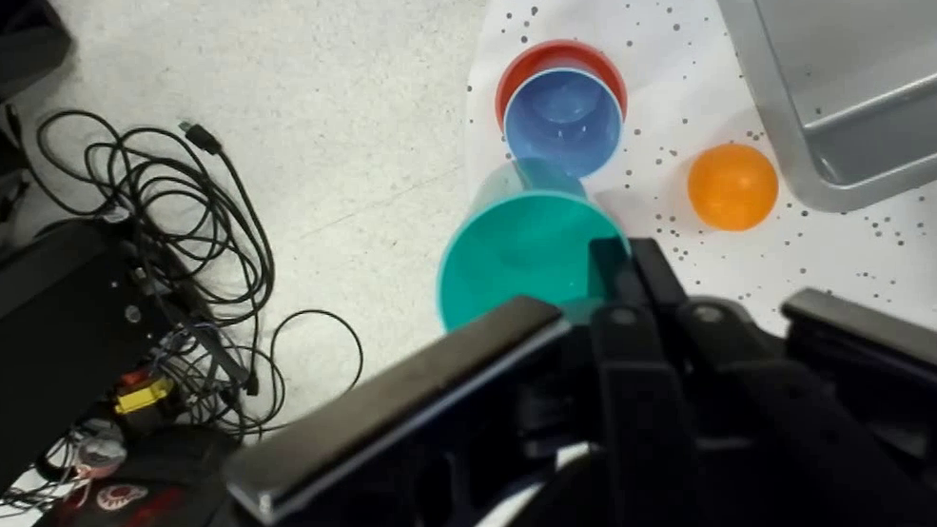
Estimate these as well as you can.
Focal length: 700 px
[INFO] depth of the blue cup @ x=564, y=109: 308 mm
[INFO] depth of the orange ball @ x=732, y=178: 324 mm
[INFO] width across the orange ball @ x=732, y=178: 40 mm
